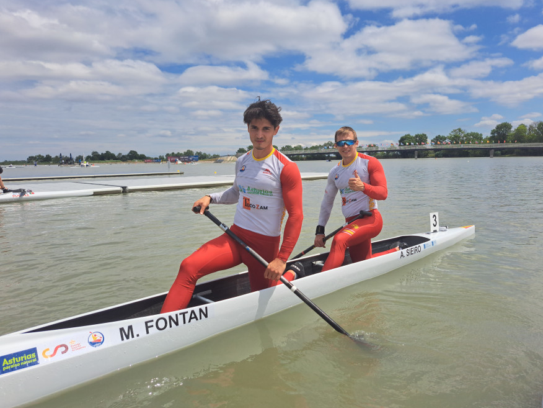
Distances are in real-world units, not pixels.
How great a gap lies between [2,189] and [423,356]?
2099 cm

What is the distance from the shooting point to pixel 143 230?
10425mm

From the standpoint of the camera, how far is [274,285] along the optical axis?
14.4 ft

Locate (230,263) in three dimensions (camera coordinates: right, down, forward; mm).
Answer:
(-457, 669, 3812)

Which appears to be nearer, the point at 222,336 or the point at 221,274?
the point at 222,336

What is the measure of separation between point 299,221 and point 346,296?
2.41 metres

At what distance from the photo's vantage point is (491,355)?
3710mm

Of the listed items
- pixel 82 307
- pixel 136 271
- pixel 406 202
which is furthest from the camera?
pixel 406 202

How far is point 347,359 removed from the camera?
3.67m

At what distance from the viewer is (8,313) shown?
4811mm

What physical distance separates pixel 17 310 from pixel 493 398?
598cm

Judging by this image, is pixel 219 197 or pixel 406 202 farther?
pixel 406 202

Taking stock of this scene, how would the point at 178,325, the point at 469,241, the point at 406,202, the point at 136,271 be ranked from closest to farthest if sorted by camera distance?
1. the point at 178,325
2. the point at 136,271
3. the point at 469,241
4. the point at 406,202

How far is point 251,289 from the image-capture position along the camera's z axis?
436 centimetres

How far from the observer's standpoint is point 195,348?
12.6 ft

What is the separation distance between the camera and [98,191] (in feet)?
64.2

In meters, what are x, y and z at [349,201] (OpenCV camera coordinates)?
(1.33, -0.04, 5.76)

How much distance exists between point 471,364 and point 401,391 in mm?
974

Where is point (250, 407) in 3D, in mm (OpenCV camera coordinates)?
(-187, 1773, 2970)

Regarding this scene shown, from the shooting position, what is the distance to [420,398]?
3.05 metres

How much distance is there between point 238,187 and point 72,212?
12.5 m

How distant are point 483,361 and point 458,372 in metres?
0.41

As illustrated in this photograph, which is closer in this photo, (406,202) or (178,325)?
(178,325)
